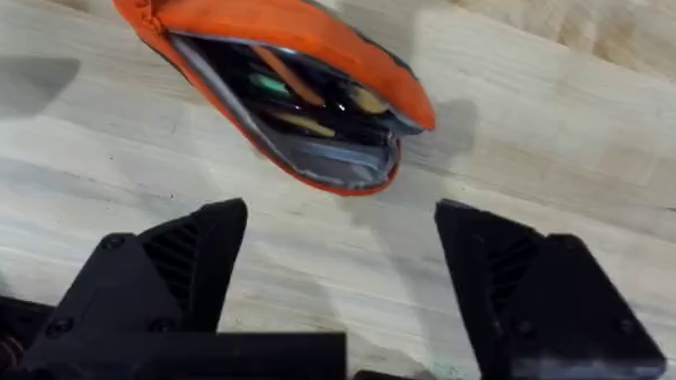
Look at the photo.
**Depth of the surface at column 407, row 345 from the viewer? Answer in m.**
0.464 m

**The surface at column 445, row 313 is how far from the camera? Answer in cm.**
44.8 cm

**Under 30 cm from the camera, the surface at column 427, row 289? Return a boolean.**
false

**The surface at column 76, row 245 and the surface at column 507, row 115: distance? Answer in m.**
0.412 m

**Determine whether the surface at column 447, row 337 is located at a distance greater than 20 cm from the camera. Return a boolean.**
true

